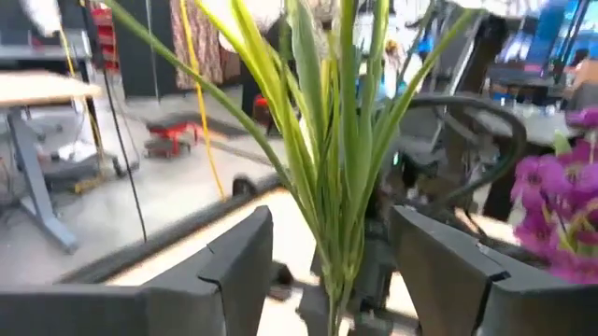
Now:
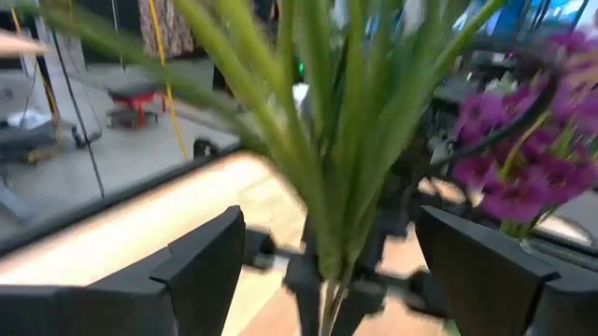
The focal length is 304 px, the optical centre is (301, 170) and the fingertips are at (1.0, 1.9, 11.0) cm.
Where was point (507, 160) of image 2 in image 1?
[572, 225]
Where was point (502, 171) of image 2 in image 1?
[566, 236]
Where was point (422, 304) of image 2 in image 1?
out of view
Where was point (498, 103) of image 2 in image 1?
[559, 171]
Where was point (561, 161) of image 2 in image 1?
out of view
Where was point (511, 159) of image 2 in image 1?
[576, 225]
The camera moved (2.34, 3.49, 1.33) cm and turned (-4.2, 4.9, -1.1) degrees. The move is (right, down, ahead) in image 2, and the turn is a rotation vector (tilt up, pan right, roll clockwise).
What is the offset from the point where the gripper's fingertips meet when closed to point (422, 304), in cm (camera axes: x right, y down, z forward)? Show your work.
In image 1: out of view, so can't triangulate
Estimated depth ≈ 20.9 cm
Right of the camera = (x - centre x) · depth / focal length = (422 - 301) · 20.9 / 304 = 8.3 cm
Down from the camera = (y - centre y) · depth / focal length = (304 - 170) · 20.9 / 304 = 9.2 cm
From the fingertips = (right, down, depth) - fingertips = (8.3, 9.2, 20.9) - (1.0, 1.9, 11.0) = (7.3, 7.3, 9.9) cm
Between the fingers? no
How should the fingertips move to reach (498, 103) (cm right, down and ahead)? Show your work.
In image 1: (559, 171)
Lens distortion: small
Corrected for the turn = (559, 171) rotated by (4.2, -4.9, 1.1) degrees = (518, 154)
Shift in y = 154 - 103 = 51 px
Pixels from centre = 154 - 170 = -16 px
Depth = (focal length · move down - pixels from centre · move ahead) / shift = (304 · 3.49 - (-16) · 1.33) / 51 = (1060.96 - (-21.28)) / 51 = 1082.24 / 51 = 21.2 cm
Right of the camera ≈ 13.9 cm
Down from the camera ≈ -4.8 cm
From the fingertips = (right, down, depth) - fingertips = (13.9, -4.8, 21.2) - (1.0, 1.9, 11.0) = (12.9, -6.7, 10.2) cm
Between the fingers? no
